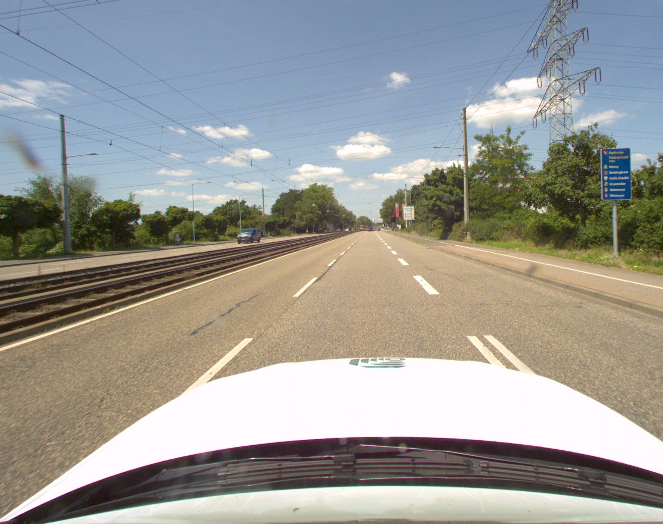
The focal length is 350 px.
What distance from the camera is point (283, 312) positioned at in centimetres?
663

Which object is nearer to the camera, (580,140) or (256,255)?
(580,140)

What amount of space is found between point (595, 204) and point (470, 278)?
847 cm

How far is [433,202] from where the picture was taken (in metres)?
32.5

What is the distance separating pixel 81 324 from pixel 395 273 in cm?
779

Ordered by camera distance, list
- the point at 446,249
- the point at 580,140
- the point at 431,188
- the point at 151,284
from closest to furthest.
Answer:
the point at 151,284 < the point at 580,140 < the point at 446,249 < the point at 431,188

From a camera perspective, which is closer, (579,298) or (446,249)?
(579,298)

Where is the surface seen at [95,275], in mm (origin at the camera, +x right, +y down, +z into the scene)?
(-9009, 426, 14816)

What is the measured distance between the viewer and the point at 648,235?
1090cm

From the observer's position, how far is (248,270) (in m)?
13.6

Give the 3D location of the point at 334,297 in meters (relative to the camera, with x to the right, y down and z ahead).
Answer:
(0.13, 0.76, 7.89)

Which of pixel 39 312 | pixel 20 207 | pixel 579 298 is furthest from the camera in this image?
pixel 20 207

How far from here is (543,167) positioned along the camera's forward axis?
15.9m

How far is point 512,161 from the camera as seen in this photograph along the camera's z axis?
2391cm

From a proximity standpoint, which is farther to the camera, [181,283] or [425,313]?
[181,283]

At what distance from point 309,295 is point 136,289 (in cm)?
582

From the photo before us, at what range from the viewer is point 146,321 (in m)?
6.44

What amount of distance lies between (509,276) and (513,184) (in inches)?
718

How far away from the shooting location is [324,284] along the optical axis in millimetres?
9635

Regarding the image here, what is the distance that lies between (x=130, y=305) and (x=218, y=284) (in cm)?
279

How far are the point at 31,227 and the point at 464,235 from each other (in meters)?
33.5

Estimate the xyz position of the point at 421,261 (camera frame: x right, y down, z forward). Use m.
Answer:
(4.04, -0.03, 14.87)

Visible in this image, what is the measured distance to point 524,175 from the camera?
23.5 metres
